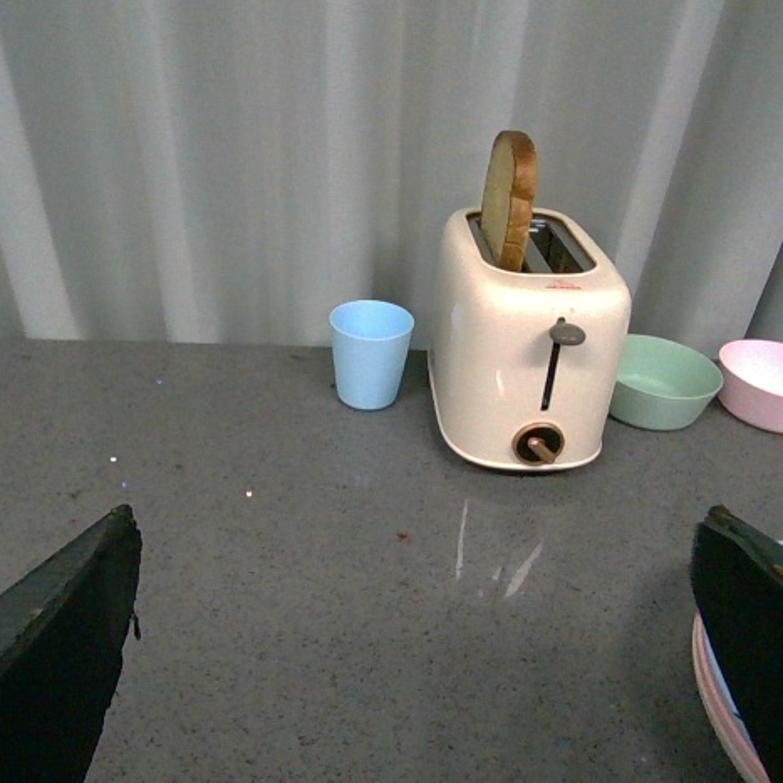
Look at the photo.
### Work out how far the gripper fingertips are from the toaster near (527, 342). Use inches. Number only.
15.8

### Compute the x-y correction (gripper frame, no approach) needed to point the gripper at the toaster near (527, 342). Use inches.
4.6 right, 5.6 down

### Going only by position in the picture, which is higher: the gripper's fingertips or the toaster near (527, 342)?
the toaster near (527, 342)

